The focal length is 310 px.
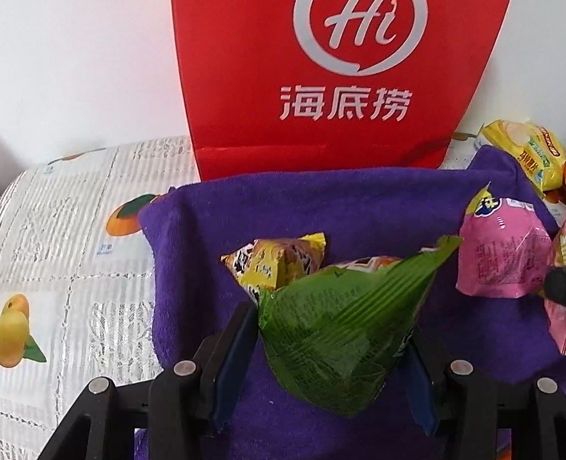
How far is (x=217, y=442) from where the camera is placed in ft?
0.428

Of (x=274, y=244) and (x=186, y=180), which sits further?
(x=186, y=180)

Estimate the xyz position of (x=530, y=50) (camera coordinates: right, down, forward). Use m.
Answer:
(0.329, -0.254, 0.258)

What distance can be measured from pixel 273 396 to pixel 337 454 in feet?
0.165

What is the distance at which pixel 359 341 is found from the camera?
0.076 m

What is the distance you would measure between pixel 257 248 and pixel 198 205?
70 millimetres

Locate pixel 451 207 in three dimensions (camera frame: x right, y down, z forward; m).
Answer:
(0.149, -0.020, 0.241)

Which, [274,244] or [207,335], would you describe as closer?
[274,244]

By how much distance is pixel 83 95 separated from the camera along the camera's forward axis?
257mm

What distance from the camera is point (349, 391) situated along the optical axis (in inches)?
3.56

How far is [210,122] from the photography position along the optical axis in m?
0.201

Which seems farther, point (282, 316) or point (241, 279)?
point (241, 279)

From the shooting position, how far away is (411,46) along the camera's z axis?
0.160 metres

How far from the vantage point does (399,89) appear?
18.7 cm

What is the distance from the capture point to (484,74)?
0.294 metres

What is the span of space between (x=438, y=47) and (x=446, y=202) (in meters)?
0.137

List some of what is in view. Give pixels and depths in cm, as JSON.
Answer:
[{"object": "small yellow packet", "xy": [278, 262], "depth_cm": 13.9}, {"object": "desk", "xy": [59, 244], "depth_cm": 22.1}, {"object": "pink packet", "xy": [501, 257], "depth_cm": 17.2}, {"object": "purple towel", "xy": [317, 448], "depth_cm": 13.5}, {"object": "green packet", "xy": [347, 329], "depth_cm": 7.7}, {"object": "red paper bag", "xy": [342, 21], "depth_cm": 14.6}]

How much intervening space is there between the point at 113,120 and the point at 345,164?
0.258m
